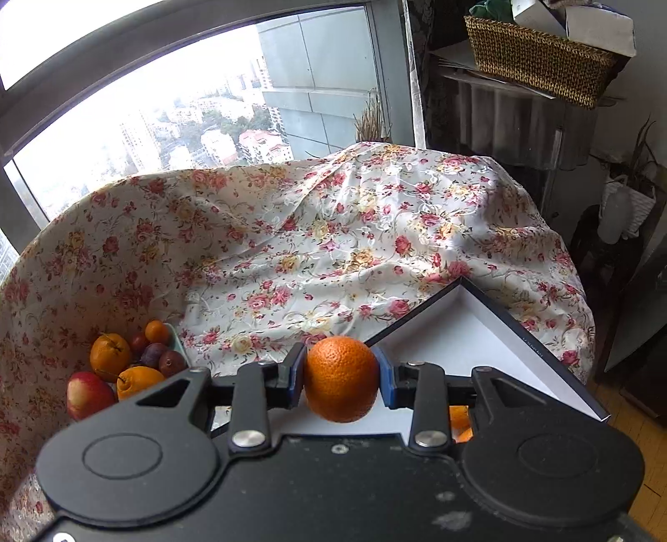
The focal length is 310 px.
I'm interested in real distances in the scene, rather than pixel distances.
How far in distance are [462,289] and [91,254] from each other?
444 mm

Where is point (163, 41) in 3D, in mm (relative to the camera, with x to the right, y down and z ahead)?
(-359, -465, 414)

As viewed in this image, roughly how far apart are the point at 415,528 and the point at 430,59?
614 mm

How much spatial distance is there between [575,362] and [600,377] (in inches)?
19.06

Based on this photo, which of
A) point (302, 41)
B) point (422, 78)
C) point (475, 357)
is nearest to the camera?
point (475, 357)

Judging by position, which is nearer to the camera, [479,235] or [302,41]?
[479,235]

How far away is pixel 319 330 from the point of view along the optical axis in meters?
0.31

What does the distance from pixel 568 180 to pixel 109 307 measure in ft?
3.02

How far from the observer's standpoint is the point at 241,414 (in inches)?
2.49

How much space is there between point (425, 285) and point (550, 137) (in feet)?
1.13

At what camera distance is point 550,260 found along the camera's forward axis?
1.096 ft

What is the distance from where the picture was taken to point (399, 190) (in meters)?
0.39

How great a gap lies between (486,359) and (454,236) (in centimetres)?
12.6

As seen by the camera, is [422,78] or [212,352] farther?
[422,78]

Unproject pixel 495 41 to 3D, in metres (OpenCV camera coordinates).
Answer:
(0.214, -0.325, 0.303)

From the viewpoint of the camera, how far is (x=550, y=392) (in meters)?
0.23

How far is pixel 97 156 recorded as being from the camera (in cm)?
51.6

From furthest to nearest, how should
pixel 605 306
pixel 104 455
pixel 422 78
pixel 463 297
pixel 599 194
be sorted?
pixel 605 306 → pixel 599 194 → pixel 422 78 → pixel 463 297 → pixel 104 455

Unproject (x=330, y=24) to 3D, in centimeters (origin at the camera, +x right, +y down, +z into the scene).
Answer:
(-4.0, -83.3, 79.2)

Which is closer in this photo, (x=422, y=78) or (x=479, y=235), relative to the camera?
(x=479, y=235)

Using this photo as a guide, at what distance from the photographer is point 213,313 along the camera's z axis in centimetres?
38.0

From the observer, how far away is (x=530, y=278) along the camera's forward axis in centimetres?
27.8

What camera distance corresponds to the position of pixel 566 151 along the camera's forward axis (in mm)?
392
